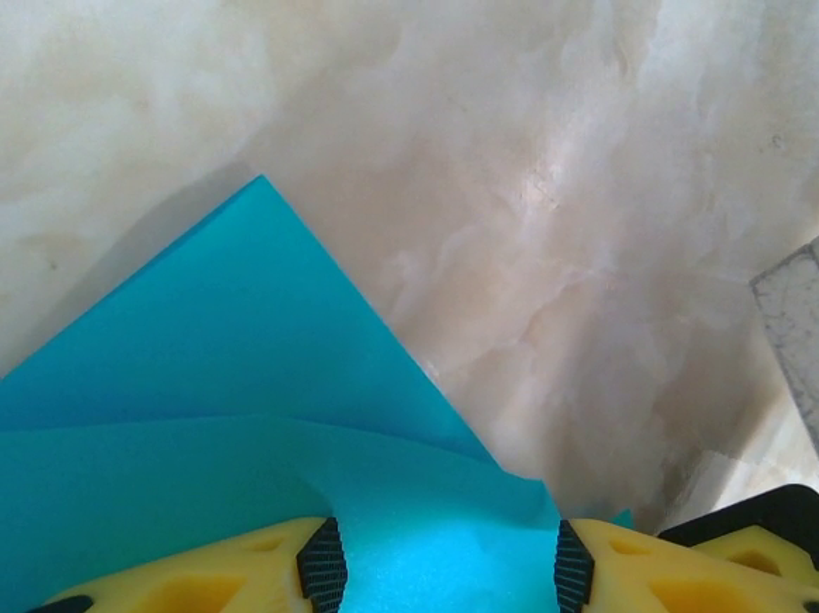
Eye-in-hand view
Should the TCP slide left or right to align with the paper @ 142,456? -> Left
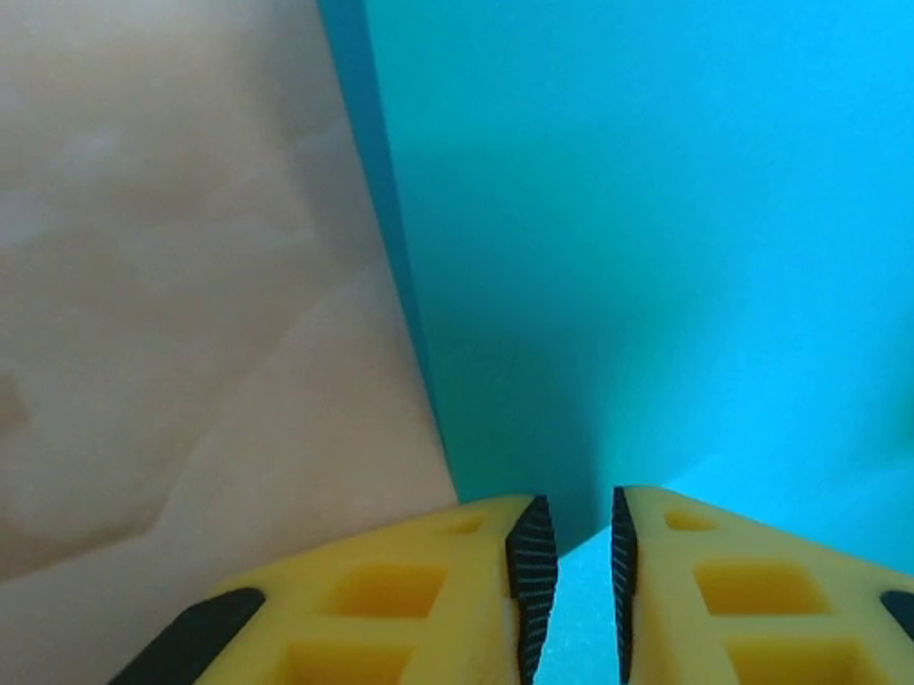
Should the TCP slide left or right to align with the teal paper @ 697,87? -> Right
